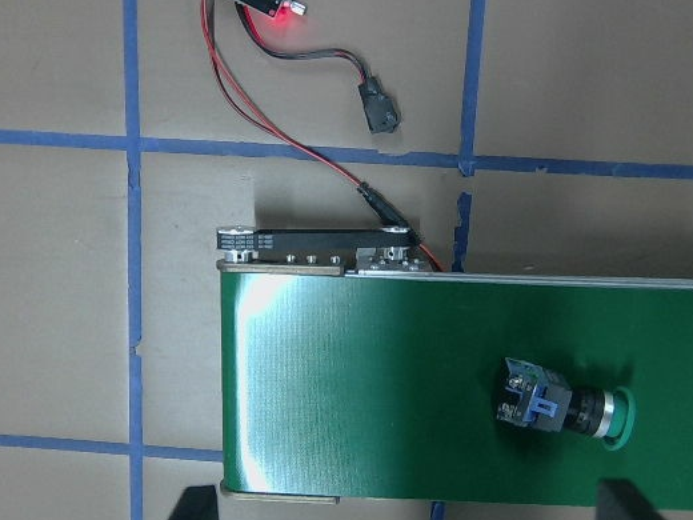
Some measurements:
Find the distance between pixel (533, 103) and the camera.
A. 66.2 in B. 33.5 in C. 16.9 in
C

please estimate depth for pixel (105, 234)
A. 26.1 in B. 18.2 in
B

How far into the scene is pixel (533, 195), counting from the camera?
A. 10.4 in B. 17.3 in C. 28.9 in D. 48.3 in
B

How far is pixel (533, 103) from pixel (125, 116)?
A. 11.4 in B. 36.1 in C. 20.2 in D. 6.4 in
A

depth of pixel (369, 398)
A. 25.9 in B. 9.3 in C. 15.5 in
C

